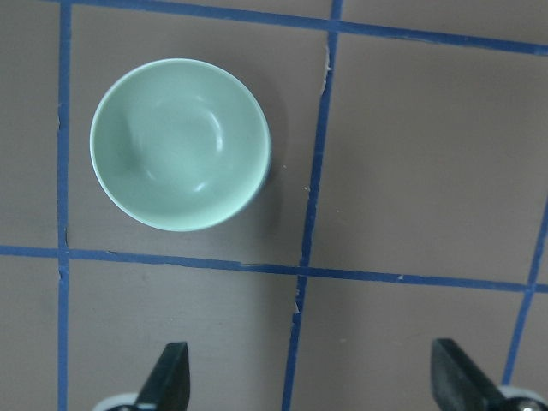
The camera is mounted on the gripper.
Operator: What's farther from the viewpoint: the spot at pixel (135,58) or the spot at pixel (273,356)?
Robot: spot at pixel (273,356)
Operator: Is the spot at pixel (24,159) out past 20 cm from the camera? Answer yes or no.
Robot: Yes
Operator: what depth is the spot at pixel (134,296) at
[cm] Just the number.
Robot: 40.7
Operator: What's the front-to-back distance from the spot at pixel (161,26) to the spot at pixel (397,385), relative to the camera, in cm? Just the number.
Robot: 7.5
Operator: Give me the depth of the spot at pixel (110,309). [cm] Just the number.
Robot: 40.8
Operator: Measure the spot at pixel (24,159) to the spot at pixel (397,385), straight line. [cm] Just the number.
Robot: 44.8
